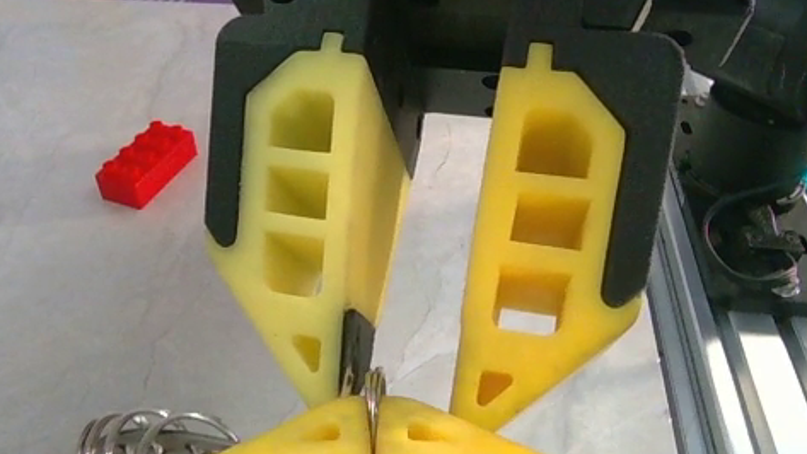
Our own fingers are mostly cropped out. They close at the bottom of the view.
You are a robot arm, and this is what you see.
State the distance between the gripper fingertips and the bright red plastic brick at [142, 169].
35.6 cm
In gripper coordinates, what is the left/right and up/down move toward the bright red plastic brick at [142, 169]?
14.1 cm left, 10.2 cm down
